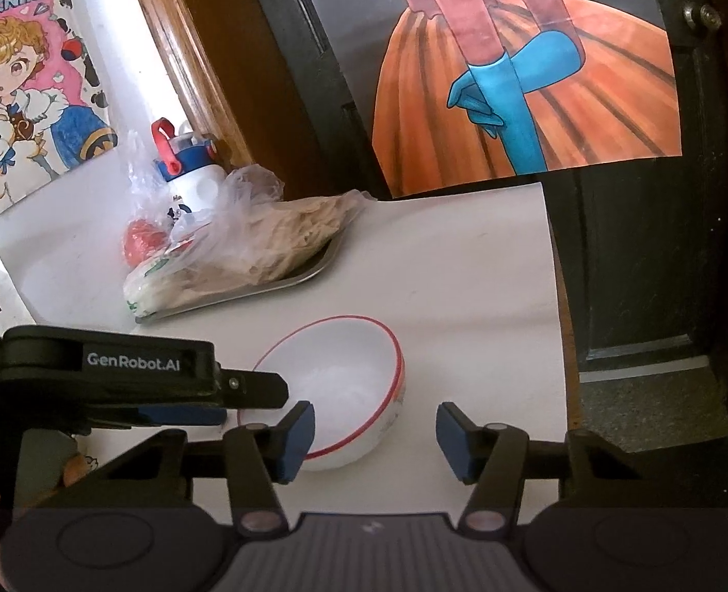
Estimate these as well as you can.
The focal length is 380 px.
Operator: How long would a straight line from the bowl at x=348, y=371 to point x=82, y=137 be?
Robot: The actual distance between the bowl at x=348, y=371 and point x=82, y=137 is close to 51.7 centimetres.
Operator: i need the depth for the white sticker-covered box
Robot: I can't see the white sticker-covered box here.
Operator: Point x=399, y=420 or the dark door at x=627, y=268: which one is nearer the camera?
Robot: Of point x=399, y=420 and the dark door at x=627, y=268, the one in front from the camera's view is point x=399, y=420.
